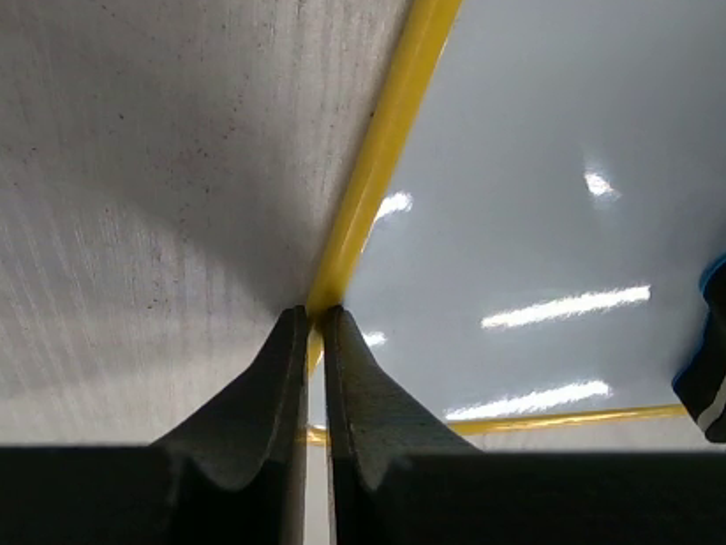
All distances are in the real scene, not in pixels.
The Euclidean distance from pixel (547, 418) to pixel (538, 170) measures 0.112 metres.
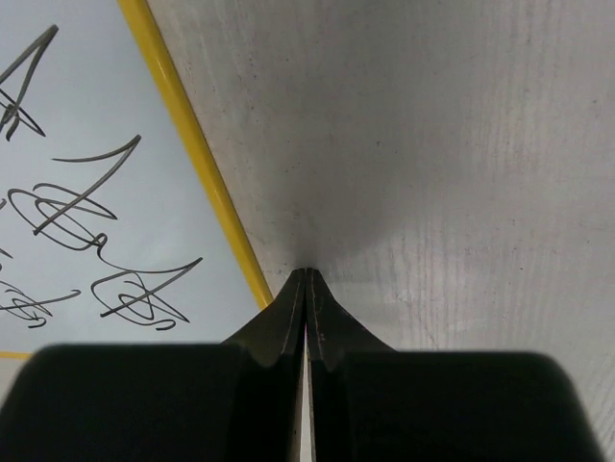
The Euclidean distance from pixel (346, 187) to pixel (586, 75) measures 0.067 metres.
